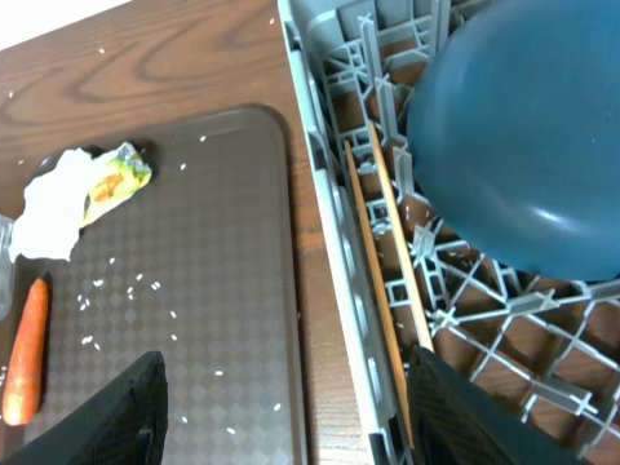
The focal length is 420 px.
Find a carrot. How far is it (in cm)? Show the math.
Pixel: (22, 392)
Endpoints: (18, 423), (36, 280)
Apparent size = sqrt((36 - 18)^2 + (423 - 280)^2) = 144 px
Real size: about 13.4 cm
Distance from the camera = focal length * real size / apparent size = 420 * 13.4 / 144 = 39.1 cm
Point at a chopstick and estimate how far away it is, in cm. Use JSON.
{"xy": [417, 311], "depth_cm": 30.8}
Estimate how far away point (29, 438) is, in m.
0.399
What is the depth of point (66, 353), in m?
0.409
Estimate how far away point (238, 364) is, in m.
0.357
